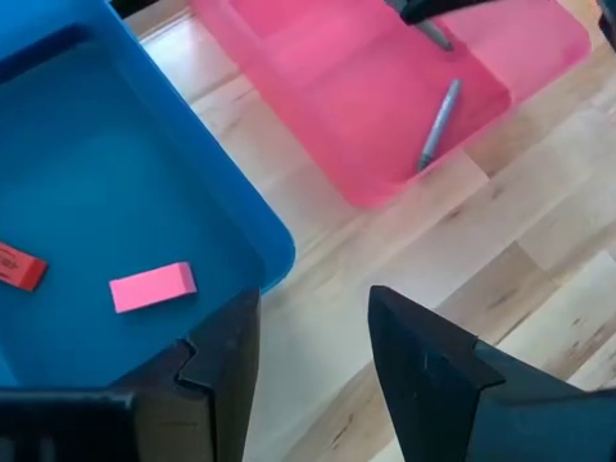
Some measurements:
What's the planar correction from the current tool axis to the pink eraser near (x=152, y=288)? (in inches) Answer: Left by 3.7 in; down by 2.6 in
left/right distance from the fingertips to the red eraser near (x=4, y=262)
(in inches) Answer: Left by 7.4 in
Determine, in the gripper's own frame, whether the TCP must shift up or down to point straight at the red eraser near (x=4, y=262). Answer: Down
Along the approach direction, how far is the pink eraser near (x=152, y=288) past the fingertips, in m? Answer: Approximately 0.137 m
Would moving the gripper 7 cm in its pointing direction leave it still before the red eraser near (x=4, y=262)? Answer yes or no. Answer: Yes
